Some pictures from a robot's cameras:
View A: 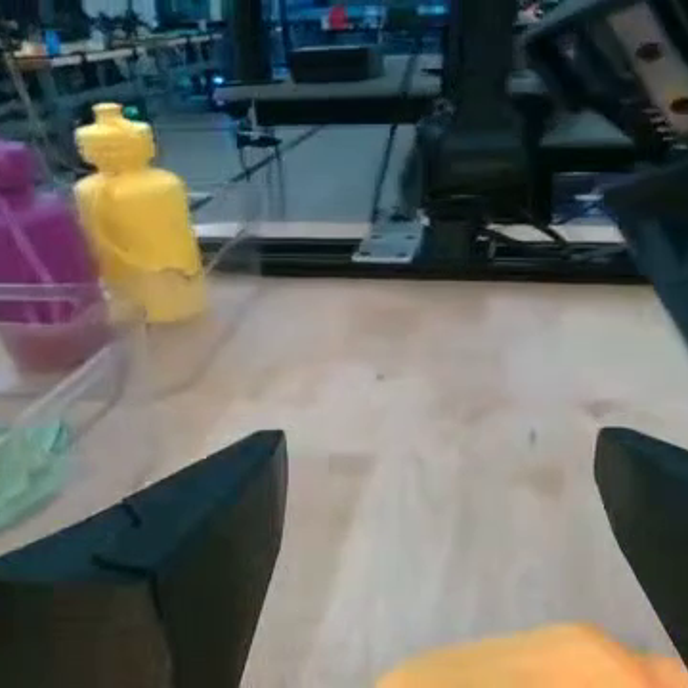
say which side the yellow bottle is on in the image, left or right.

left

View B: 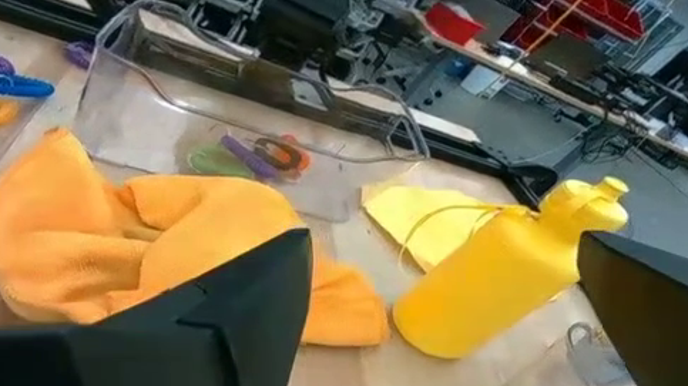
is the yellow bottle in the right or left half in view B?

right

